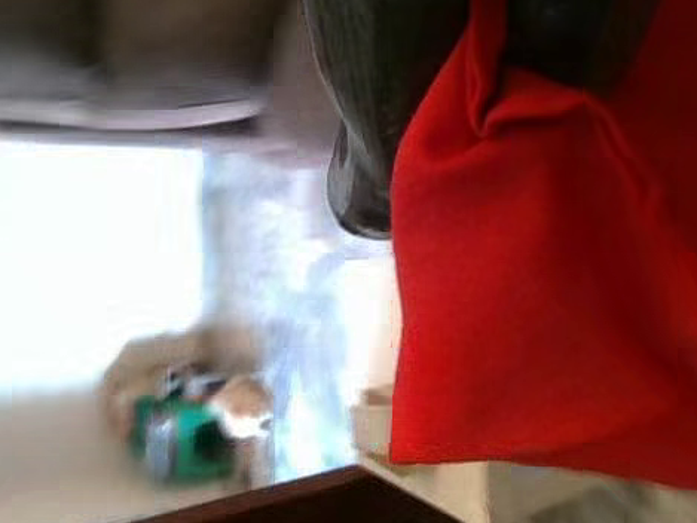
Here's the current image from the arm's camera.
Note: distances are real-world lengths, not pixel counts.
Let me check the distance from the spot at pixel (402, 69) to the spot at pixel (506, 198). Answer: 0.7 in.
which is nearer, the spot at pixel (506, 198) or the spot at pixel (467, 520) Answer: The spot at pixel (506, 198).
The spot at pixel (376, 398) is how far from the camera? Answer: 33.3 in.
